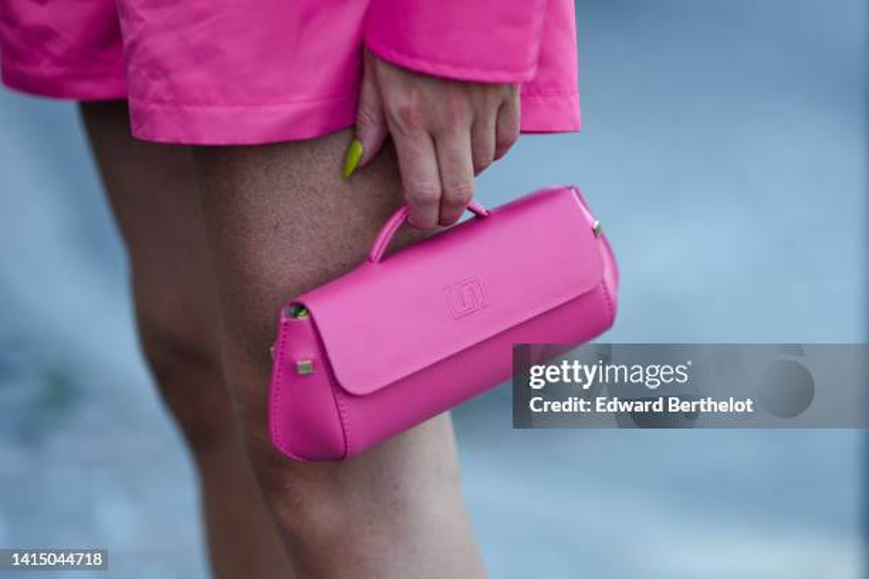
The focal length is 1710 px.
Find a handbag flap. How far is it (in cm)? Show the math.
Pixel: (455, 290)
Endpoints: (324, 346), (591, 227)
Apparent span = √((591 − 324)² + (346 − 227)²) = 292 px
Real span ≈ 18.0 cm
Distance = focal length × real span / apparent span = 1710 × 18.0 / 292 = 105.4 cm
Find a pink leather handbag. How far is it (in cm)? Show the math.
Pixel: (435, 321)
Endpoints: (270, 412), (599, 233)
Apparent span = √((599 − 270)² + (412 − 233)²) = 375 px
Real span ≈ 23.0 cm
Distance = focal length × real span / apparent span = 1710 × 23.0 / 375 = 104.9 cm
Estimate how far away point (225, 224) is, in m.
1.024
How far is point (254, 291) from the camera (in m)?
1.026
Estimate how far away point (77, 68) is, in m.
1.177
